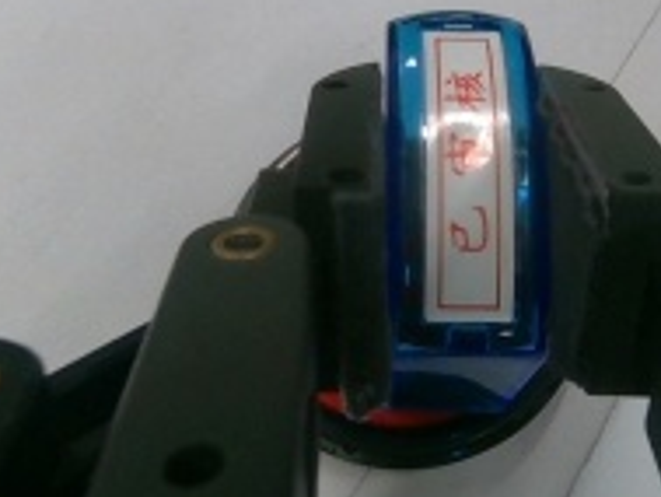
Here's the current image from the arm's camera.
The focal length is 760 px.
distance camera to the spot at pixel (218, 264)	7.8 centimetres
pixel of the blue stamp	(466, 197)
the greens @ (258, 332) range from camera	Greens not visible
